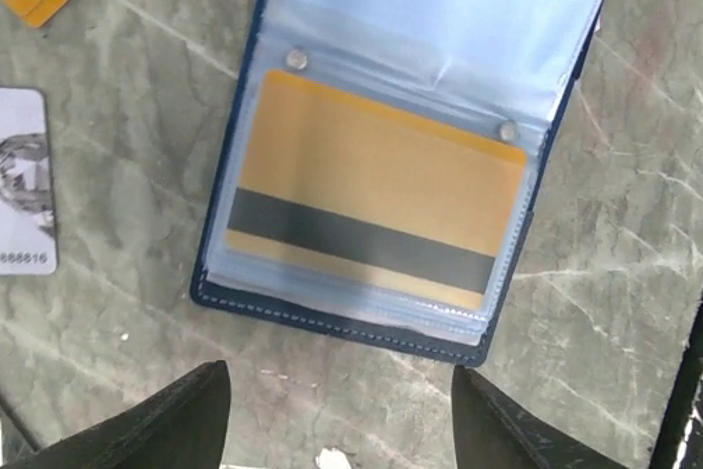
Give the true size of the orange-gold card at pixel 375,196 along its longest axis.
8.6 centimeters
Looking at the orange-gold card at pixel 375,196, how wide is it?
5.4 centimeters
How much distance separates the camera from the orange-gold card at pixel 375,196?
18.7 centimeters
